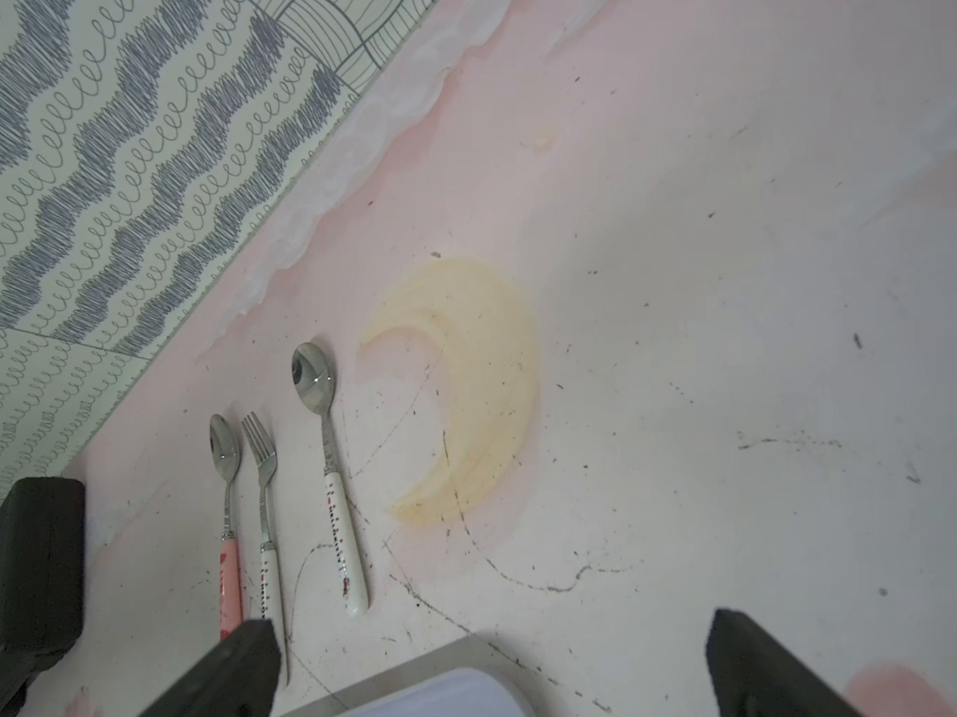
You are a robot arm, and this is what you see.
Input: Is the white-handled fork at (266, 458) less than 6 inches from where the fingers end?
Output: nope
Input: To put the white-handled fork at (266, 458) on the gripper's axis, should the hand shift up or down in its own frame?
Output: down
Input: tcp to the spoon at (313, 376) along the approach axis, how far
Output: ~23.3 centimetres
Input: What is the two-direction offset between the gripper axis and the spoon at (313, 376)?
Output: left by 12.5 centimetres, then down by 6.3 centimetres
